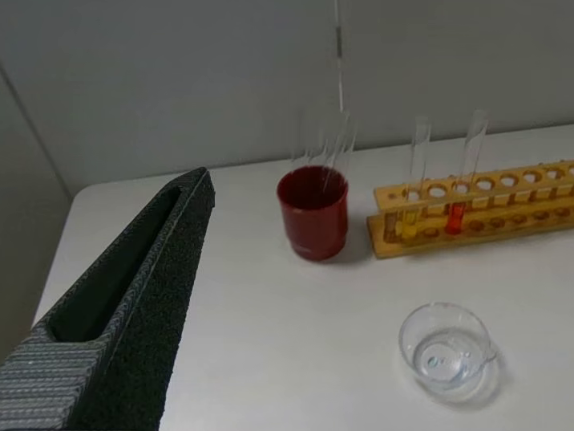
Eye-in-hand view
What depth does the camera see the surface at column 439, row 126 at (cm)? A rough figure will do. 76 cm.
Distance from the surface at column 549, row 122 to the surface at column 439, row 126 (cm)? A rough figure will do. 18 cm.
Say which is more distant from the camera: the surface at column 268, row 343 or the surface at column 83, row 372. The surface at column 268, row 343.
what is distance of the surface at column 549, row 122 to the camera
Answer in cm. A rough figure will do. 76 cm.
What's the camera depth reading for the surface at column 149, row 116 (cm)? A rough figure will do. 73 cm.
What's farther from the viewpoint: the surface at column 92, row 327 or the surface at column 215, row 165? The surface at column 215, row 165.
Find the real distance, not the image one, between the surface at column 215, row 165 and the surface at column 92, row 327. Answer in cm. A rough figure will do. 71 cm.
